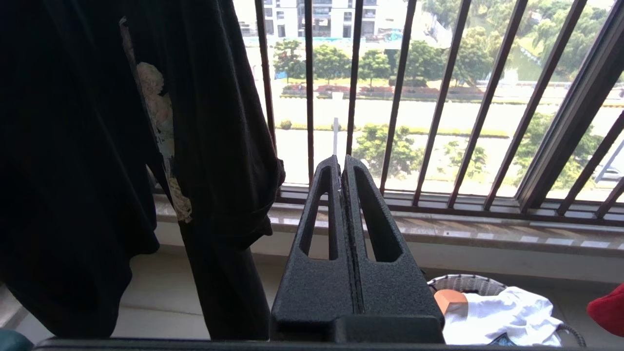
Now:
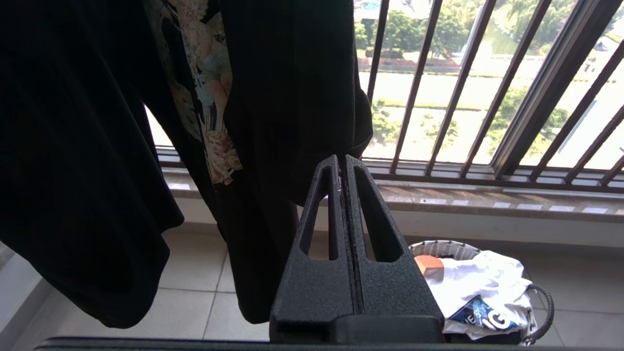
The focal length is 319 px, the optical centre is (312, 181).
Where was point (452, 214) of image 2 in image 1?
[476, 248]
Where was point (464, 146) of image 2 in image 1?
[489, 176]
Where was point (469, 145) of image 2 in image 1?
[494, 175]
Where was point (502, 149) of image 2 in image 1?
[528, 180]
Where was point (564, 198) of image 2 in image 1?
[597, 233]
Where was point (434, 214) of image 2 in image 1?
[457, 243]
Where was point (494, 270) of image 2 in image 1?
[521, 307]
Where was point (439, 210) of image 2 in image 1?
[463, 243]
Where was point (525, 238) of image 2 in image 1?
[556, 272]
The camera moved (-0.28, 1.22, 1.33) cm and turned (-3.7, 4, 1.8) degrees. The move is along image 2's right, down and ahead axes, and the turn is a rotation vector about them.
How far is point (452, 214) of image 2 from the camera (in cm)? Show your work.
Same point in image 1: (476, 248)
Lens distortion: small
Corrected for the turn = (476, 248) rotated by (3.7, -4, -1.8) degrees = (449, 220)
Parallax in y = 220 − 214 = 6 px, too small to triangulate
Depth ≈ 118.2 cm
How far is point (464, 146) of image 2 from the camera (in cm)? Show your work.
Same point in image 1: (489, 176)
Lens distortion: small
Corrected for the turn = (489, 176) rotated by (3.7, -4, -1.8) degrees = (461, 151)
Parallax in y = 151 − 146 = 5 px, too small to triangulate
Depth ≈ 115.7 cm
